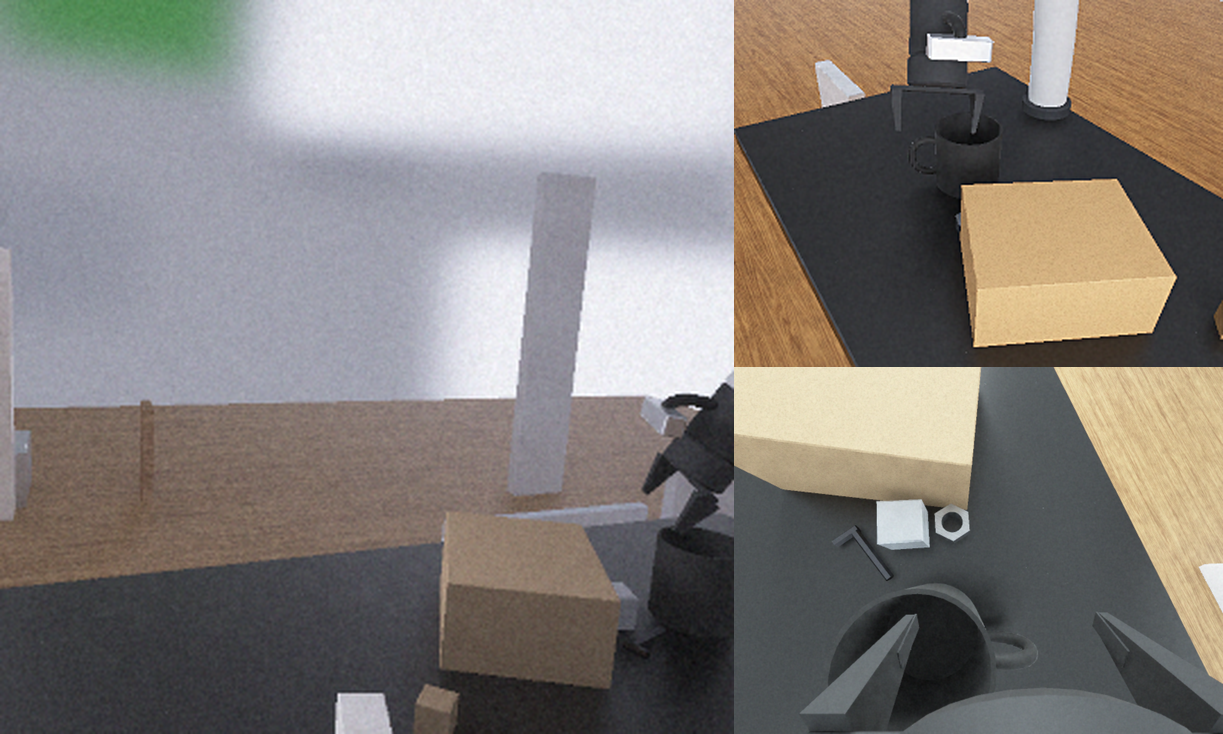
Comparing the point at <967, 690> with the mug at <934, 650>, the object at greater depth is the mug at <934, 650>.
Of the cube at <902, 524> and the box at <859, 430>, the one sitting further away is the cube.
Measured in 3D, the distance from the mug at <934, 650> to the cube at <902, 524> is 12 centimetres.
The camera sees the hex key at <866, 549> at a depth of 19 centimetres.
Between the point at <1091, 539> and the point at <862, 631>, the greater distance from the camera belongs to the point at <1091, 539>.
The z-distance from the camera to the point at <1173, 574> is 108 centimetres.
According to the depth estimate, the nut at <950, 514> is 19 centimetres from the camera.
